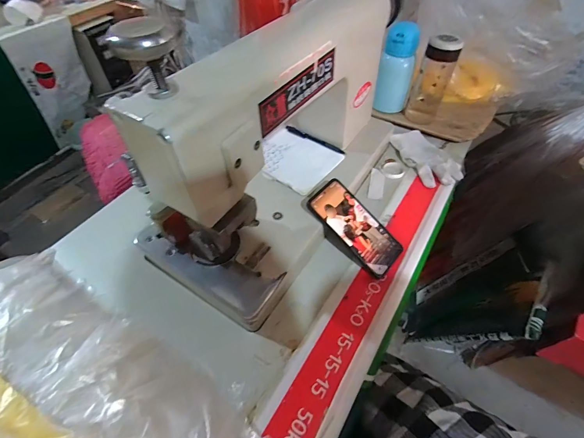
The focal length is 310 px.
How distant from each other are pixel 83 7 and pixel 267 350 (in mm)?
1725

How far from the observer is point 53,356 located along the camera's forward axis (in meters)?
0.38

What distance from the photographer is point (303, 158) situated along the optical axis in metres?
0.58

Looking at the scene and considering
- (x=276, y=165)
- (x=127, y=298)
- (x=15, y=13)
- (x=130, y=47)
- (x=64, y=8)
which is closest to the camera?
(x=130, y=47)

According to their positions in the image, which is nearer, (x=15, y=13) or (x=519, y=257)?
(x=519, y=257)

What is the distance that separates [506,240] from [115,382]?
3.440 ft

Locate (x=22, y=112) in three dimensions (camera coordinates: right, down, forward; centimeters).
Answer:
(-136.2, -53.9, 155.6)

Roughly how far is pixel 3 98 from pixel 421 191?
1.94 metres

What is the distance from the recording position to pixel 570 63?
31.34 inches

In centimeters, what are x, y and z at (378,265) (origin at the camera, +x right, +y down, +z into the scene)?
(13.6, 7.3, 48.5)

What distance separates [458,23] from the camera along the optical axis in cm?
79.2

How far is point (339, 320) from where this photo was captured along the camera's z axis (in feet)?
1.46

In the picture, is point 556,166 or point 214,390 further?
point 556,166

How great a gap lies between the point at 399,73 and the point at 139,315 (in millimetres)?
695

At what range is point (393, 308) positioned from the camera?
0.46 meters

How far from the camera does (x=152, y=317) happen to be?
0.44m

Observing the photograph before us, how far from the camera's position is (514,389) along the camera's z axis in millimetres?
1031

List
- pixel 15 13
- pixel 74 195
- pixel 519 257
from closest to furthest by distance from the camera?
pixel 519 257 < pixel 15 13 < pixel 74 195

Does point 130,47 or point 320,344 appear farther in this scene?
point 320,344

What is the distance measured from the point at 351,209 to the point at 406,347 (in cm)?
81.1

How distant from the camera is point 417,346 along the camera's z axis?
3.592ft

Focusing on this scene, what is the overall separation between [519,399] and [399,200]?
3.066 ft

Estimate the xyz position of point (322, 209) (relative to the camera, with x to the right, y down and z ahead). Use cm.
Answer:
(4.8, -1.5, 48.7)
